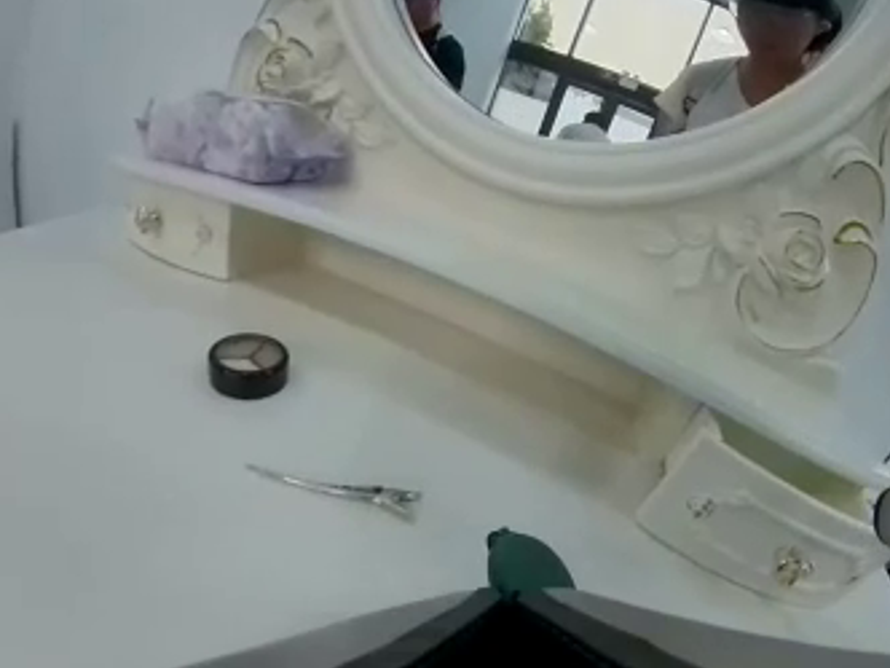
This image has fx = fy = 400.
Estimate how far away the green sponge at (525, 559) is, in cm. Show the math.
True span ≈ 2.2 cm
Endpoints: (489, 564), (558, 555)
Span in the image = sqrt((558 - 489)^2 + (564 - 555)^2) = 70 px
Distance = focal length * true span / span in the image = 400 * 2.2 / 70 = 12.6 cm
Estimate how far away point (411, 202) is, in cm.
34.8
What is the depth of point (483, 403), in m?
0.30
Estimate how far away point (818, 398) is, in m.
0.32
